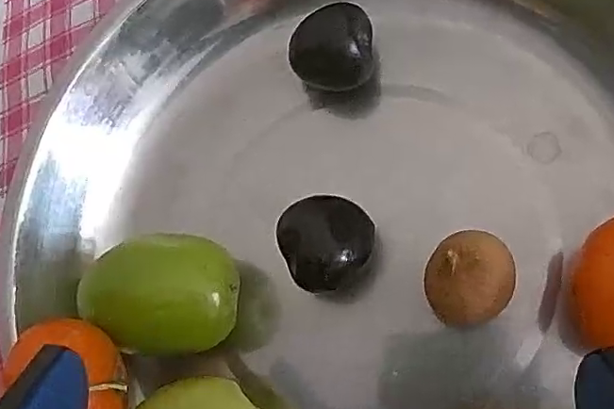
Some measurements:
In a top-bottom mirrored copy of this photo, which side shows the steel bowl at 542,96, right or left? Right.
Working leftmost-first in the camera view, which should be grasped before the other, the green fruit at 159,292 or the dark plum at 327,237? The green fruit.
Starting above the dark plum, does the gripper need to move right in the image to reach the green fruit at 159,292? No.
